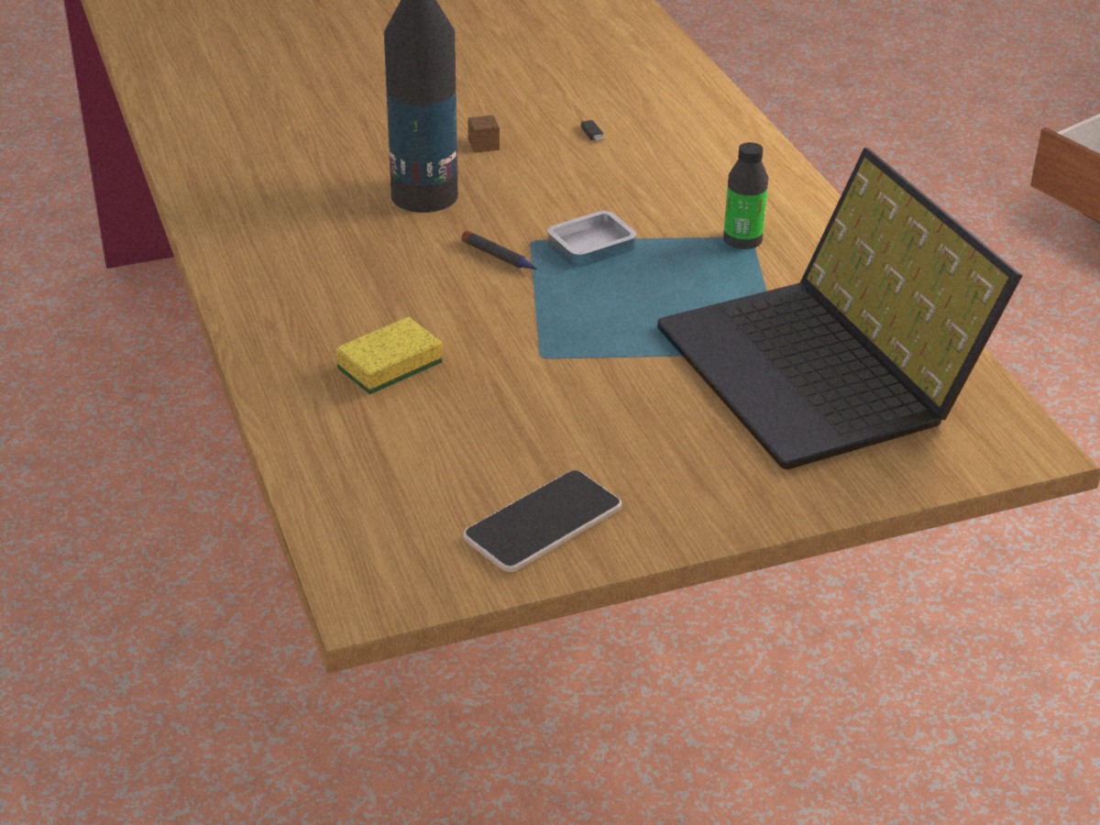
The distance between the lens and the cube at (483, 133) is 248 cm.
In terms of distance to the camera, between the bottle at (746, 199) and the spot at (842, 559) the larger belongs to the spot at (842, 559).
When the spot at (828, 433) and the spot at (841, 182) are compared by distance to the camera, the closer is the spot at (828, 433).
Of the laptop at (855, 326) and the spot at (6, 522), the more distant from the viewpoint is the spot at (6, 522).
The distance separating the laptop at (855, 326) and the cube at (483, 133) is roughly 63 cm.
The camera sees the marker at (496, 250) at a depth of 227 cm.
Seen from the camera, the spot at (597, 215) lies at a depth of 233 cm.
